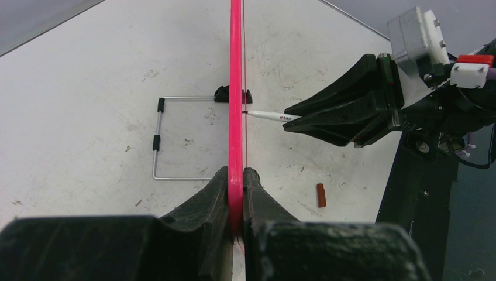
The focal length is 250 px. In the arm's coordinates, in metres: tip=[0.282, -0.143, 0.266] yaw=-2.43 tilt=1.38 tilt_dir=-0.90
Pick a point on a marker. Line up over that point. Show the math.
Marker: at (274, 116)
Spot straight below the gripper: (205, 234)
Gap right in the picture ≈ 0.062 m
Gap up in the picture ≈ 0.118 m
Picture right, in the arm's axes = (cos(yaw), sin(yaw)) = (cos(-2.43), sin(-2.43)) = (-0.757, -0.653)
Picture up, in the arm's axes = (-sin(yaw), cos(yaw)) = (0.653, -0.757)
Move = gap right × picture right + gap up × picture up = 0.062 × (-0.757, -0.653) + 0.118 × (0.653, -0.757) = (0.030, -0.130) m
Target = tip + move = (0.282, -0.143) + (0.030, -0.130) = (0.312, -0.273) m
Length of the move = √(0.030² + (-0.130)²) = 0.133 m
Lined up before the move (within 0.02 m)? 0.133 ≥ 0.02, so no
